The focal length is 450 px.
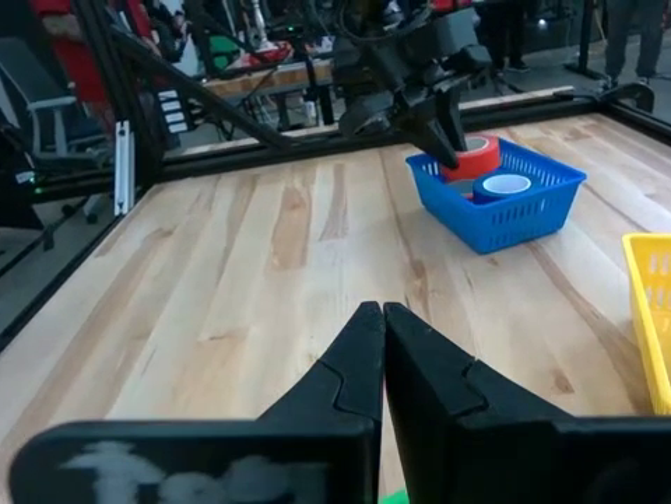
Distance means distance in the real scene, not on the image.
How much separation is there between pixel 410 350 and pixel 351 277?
0.340m

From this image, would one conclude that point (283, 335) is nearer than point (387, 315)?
No

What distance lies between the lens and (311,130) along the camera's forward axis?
0.809 meters

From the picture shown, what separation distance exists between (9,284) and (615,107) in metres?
2.864

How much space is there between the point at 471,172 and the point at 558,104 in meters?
0.355

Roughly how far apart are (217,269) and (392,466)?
0.288 meters

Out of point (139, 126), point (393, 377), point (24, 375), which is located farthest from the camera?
point (139, 126)

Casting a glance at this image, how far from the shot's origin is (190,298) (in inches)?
17.15

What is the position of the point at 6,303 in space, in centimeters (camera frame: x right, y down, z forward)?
(-164.2, 25.5, 230.0)

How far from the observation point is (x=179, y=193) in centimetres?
70.0

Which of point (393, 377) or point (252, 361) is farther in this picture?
point (252, 361)

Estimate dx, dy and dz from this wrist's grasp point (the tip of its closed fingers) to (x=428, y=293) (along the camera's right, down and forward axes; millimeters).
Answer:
(65, 16, 273)

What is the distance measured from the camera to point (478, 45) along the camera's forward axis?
416mm

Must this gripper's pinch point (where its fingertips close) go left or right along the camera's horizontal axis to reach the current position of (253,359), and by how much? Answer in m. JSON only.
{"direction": "left", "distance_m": 0.075}

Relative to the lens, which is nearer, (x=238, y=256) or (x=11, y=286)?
(x=238, y=256)

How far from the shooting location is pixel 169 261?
1.670ft

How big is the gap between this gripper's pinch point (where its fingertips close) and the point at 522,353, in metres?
0.233

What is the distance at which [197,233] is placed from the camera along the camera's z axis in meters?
0.564

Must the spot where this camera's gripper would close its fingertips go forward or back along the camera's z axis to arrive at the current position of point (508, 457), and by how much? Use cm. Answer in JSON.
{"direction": "back", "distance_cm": 6.2}

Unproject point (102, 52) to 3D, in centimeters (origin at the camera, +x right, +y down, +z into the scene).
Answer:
(-34.2, -29.3, 67.4)

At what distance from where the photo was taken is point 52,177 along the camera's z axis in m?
0.812

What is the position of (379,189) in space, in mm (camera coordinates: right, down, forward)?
(57, -79, 582)

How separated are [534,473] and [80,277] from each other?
1.834 ft

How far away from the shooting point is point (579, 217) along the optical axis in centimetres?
44.0

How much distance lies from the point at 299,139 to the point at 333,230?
30.0 cm

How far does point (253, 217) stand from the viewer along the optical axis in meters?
0.574

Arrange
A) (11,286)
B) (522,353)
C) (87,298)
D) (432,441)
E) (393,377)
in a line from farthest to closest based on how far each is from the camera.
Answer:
(11,286) → (87,298) → (522,353) → (393,377) → (432,441)
